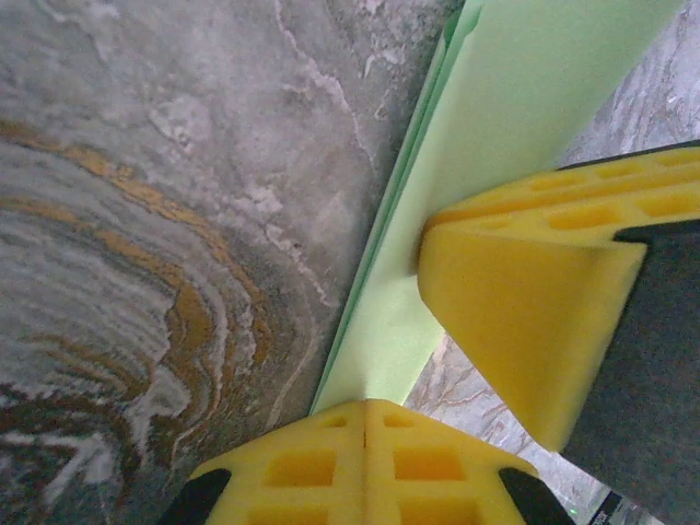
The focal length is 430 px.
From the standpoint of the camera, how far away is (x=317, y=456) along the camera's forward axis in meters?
0.070

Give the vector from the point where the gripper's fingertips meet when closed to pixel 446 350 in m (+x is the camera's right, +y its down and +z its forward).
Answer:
(0.023, -0.012, 0.019)

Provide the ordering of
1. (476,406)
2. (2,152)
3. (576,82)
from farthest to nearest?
(476,406) → (576,82) → (2,152)

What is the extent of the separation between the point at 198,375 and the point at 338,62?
52mm

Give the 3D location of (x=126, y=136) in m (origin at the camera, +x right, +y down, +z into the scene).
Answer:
(-0.026, -0.015, 0.049)

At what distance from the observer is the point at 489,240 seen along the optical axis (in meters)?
0.070

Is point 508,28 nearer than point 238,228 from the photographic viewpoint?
No

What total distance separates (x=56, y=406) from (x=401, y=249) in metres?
0.060

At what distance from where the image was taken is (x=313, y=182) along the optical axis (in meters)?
0.068

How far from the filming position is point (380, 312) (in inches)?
3.43

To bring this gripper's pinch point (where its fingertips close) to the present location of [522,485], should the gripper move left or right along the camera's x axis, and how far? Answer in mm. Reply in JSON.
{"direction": "right", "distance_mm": 21}

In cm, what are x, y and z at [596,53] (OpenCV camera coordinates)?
(5.9, -5.2, 10.4)

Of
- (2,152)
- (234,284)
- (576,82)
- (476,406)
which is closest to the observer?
(2,152)

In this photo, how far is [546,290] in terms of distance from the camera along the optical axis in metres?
0.063

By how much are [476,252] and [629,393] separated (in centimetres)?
3.0

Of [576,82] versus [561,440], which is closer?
[561,440]

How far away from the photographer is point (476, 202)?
0.284 feet

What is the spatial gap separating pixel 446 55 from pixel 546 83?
0.032m

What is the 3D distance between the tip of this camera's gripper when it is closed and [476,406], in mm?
57

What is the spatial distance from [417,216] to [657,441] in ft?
0.172

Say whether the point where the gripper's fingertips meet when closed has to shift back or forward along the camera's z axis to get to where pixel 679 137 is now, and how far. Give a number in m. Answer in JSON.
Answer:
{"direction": "forward", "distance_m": 0.112}

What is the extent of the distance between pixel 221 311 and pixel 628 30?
123mm

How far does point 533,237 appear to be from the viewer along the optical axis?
0.210 ft

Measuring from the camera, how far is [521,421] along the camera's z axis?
6.9cm

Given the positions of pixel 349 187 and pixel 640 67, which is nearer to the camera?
pixel 349 187

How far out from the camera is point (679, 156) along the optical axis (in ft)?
0.276

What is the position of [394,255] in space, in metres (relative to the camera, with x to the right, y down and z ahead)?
(0.008, -0.002, 0.084)
